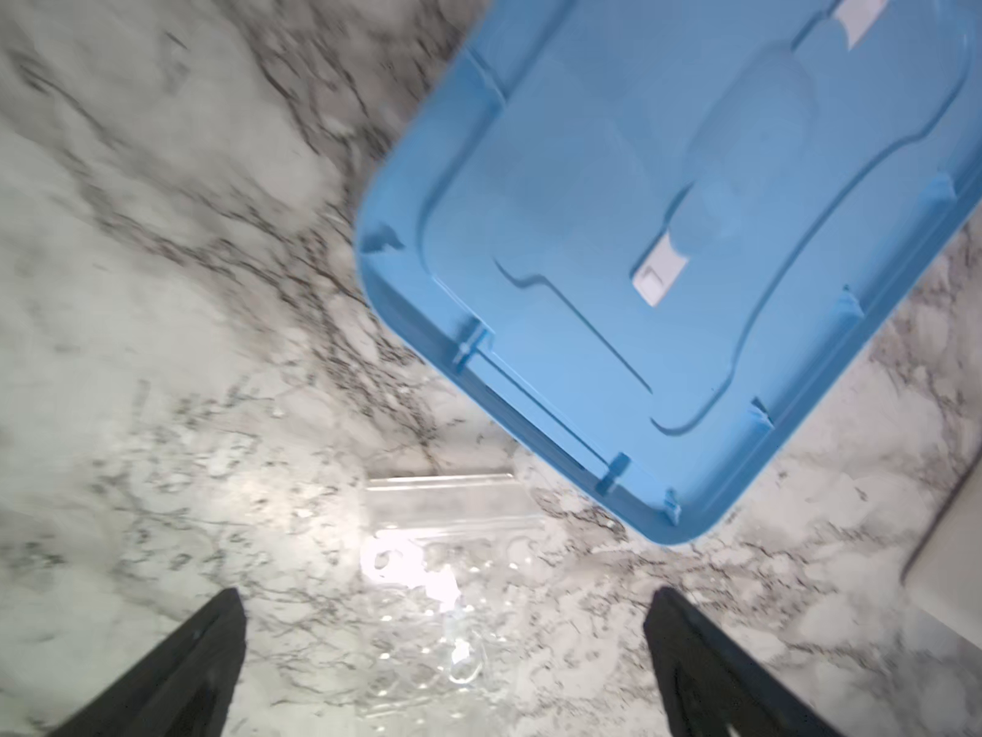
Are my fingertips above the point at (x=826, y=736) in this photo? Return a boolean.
true
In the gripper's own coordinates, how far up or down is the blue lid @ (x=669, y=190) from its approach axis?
3.0 in up
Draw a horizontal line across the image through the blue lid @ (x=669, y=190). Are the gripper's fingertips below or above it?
below
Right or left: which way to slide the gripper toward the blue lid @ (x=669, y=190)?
right
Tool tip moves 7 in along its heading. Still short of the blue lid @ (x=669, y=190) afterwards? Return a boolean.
false
